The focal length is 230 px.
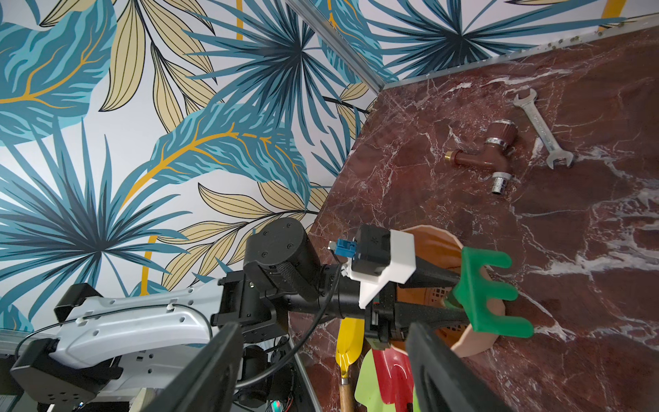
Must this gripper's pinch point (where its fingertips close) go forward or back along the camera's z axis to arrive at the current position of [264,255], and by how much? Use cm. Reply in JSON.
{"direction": "forward", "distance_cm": 13.0}

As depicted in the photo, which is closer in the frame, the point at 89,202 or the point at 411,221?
the point at 411,221

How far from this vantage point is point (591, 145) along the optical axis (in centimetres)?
29.0

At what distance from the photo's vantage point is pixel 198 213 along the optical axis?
2.125 ft

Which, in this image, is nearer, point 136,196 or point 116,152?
point 116,152

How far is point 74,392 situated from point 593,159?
2.251 feet

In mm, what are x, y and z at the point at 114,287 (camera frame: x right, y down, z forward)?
(-550, 208, 605)

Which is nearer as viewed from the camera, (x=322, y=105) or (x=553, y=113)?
(x=553, y=113)

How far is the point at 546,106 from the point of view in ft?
1.132

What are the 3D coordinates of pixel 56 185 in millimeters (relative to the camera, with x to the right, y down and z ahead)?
(-586, -34, 506)

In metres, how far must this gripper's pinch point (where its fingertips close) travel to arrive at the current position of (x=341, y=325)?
0.413

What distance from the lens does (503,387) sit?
0.875 feet

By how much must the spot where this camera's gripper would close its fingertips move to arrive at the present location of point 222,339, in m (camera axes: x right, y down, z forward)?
(-0.037, -0.005, -0.012)

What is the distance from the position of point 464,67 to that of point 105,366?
0.800 metres

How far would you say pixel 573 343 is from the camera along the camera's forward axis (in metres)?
0.240

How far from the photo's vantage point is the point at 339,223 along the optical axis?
633mm

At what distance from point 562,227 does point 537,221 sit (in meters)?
0.025

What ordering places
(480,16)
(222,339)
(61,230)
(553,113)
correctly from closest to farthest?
(222,339) < (553,113) < (480,16) < (61,230)

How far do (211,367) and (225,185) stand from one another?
642 millimetres

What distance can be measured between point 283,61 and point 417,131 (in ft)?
1.343

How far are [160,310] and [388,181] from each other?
470 mm

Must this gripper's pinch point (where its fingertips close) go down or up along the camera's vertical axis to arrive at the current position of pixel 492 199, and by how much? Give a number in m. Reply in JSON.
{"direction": "up", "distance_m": 0.055}

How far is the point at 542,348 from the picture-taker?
0.838 ft

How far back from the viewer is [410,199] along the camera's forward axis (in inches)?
18.69

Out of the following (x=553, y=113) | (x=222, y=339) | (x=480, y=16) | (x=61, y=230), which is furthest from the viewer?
(x=61, y=230)

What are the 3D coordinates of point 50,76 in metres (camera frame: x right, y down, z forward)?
(-0.546, -0.235, 0.461)

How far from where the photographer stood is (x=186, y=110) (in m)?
0.574
